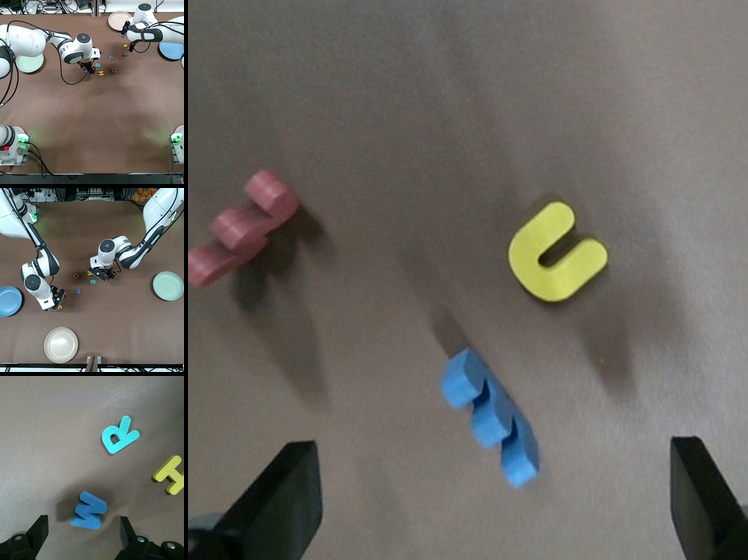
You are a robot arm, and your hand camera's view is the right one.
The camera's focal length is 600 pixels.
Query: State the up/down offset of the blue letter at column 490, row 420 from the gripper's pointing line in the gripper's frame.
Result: 0.4 inches up
